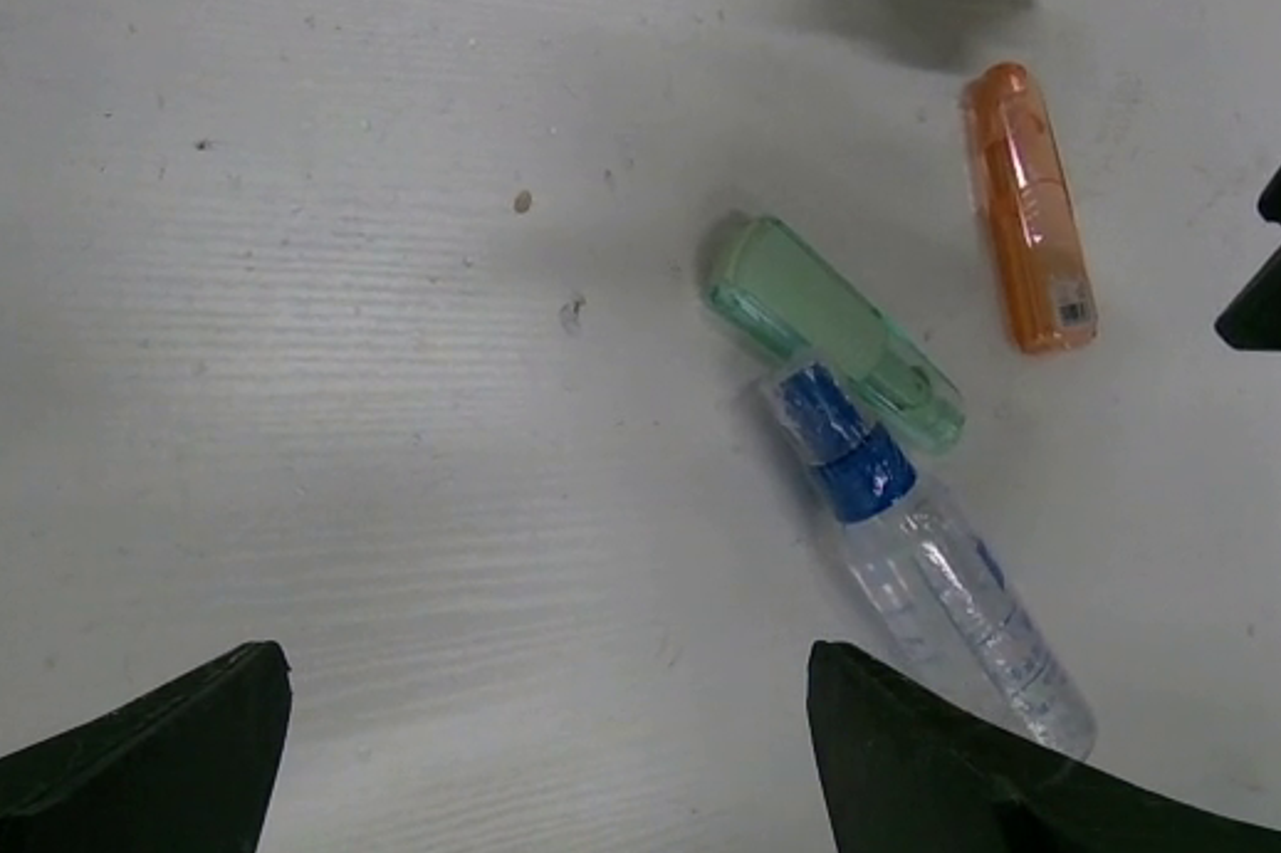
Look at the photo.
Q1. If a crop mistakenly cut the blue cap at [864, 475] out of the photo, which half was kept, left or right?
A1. Left

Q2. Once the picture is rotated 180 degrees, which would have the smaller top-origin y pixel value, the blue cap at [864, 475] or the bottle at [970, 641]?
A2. The bottle

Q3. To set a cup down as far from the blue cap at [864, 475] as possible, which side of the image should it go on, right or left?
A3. Left

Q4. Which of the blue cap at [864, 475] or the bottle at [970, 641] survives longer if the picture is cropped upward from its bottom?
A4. The blue cap

